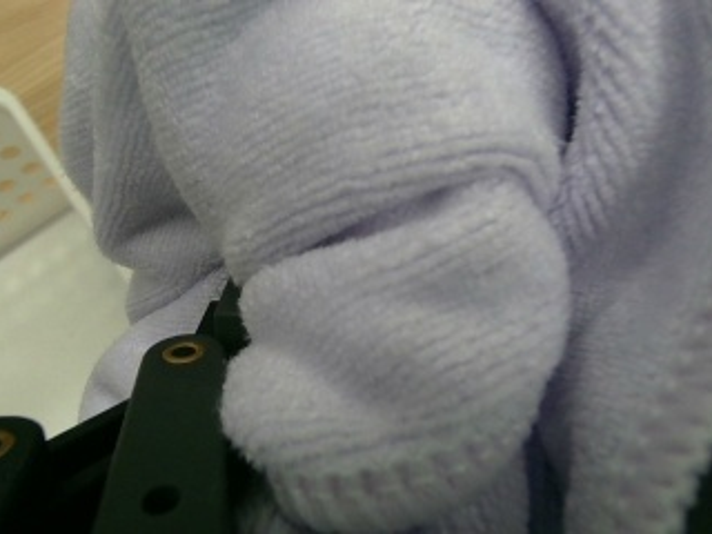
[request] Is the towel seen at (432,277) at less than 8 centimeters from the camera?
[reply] yep
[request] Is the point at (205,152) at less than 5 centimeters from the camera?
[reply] nope
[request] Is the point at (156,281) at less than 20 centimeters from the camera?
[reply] yep
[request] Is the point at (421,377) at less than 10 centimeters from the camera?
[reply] yep
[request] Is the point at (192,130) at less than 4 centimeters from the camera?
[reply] nope
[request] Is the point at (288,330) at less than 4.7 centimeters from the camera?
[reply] nope
